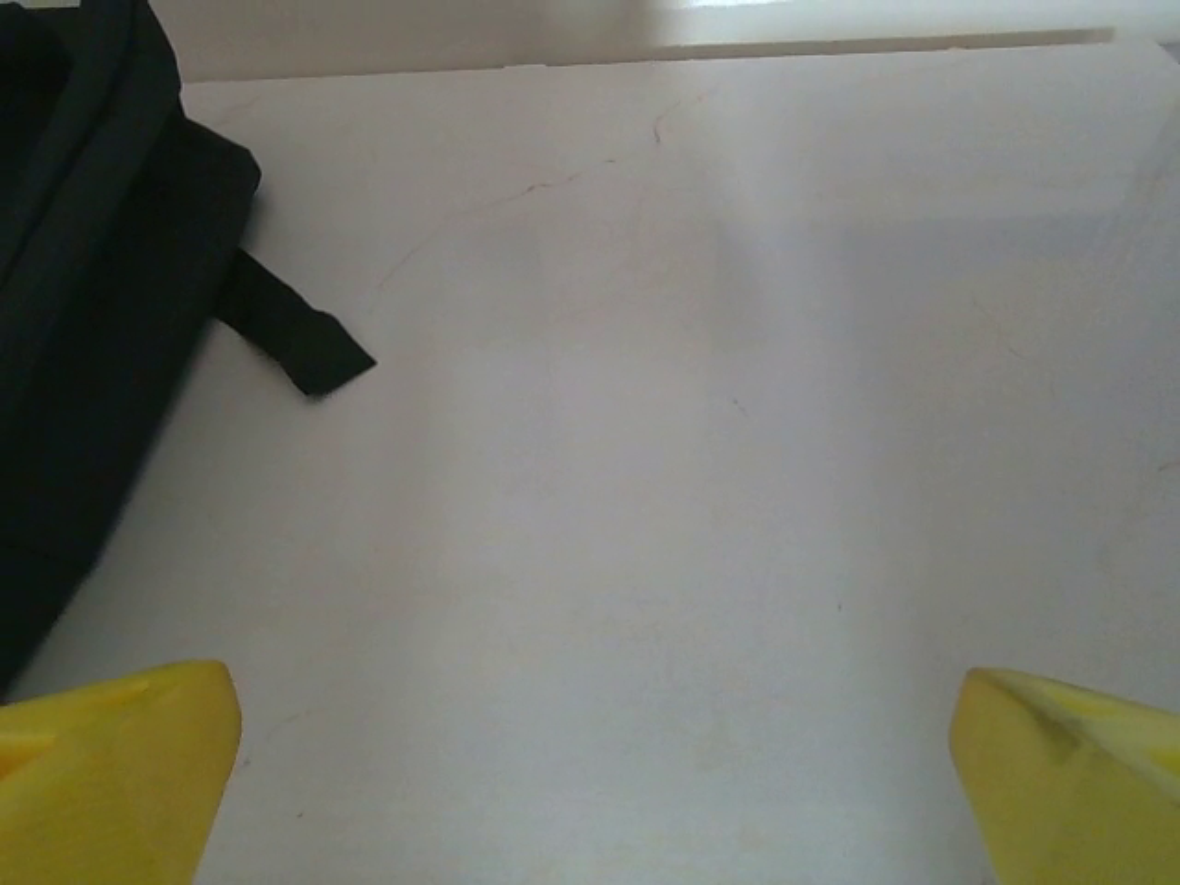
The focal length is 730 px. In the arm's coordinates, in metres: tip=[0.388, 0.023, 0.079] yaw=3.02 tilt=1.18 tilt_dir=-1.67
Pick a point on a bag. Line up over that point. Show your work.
Bag: at (124, 198)
Spot straight below the gripper: (612, 831)
Offset right in the picture: about -0.142 m
Offset up in the picture: about 0.156 m
Picture right, in the arm's axes = (cos(yaw), sin(yaw)) = (cos(3.02), sin(3.02)) = (-0.993, 0.121)
Picture up, in the arm's axes = (-sin(yaw), cos(yaw)) = (-0.121, -0.993)
Move = offset right * picture right + offset up * picture up = -0.142 * (-0.993, 0.121) + 0.156 * (-0.121, -0.993) = (0.122, -0.172) m
Goal = tip + move = (0.388, 0.023) + (0.122, -0.172) = (0.510, -0.149) m
Length of the move = sqrt(0.122^2 + (-0.172)^2) = 0.211 m
Already lined up (within 0.02 m)? 0.211 >= 0.02, so no
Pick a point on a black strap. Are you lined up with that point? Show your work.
Black strap: at (305, 340)
Spot straight below the gripper: (612, 831)
Offset right in the picture: about -0.103 m
Offset up in the picture: about 0.150 m
Picture right, in the arm's axes = (cos(yaw), sin(yaw)) = (cos(3.02), sin(3.02)) = (-0.993, 0.121)
Picture up, in the arm's axes = (-sin(yaw), cos(yaw)) = (-0.121, -0.993)
Move = offset right * picture right + offset up * picture up = -0.103 * (-0.993, 0.121) + 0.150 * (-0.121, -0.993) = (0.084, -0.161) m
Goal = tip + move = (0.388, 0.023) + (0.084, -0.161) = (0.472, -0.138) m
Length of the move = sqrt(0.084^2 + (-0.161)^2) = 0.182 m
Lined up (within 0.02 m)? 0.182 >= 0.02, so no
